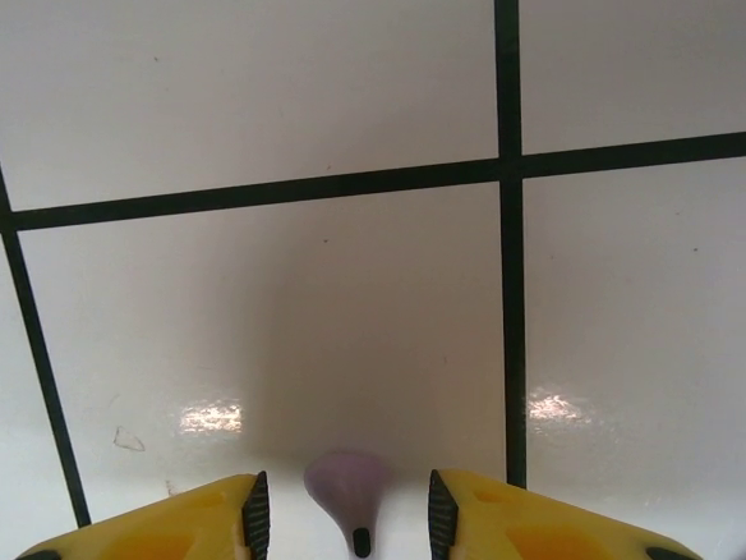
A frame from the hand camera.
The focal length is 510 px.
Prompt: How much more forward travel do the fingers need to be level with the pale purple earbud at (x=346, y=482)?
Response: About 0.010 m.

